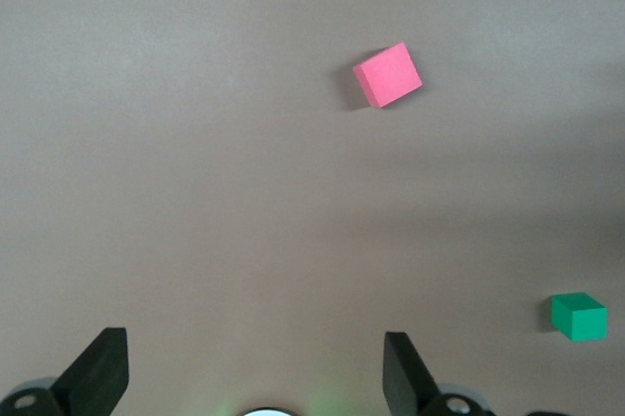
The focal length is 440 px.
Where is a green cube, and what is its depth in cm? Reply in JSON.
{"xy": [578, 315], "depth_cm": 61.6}
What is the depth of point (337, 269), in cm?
66.0
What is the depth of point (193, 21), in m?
0.585
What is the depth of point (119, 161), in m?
0.627
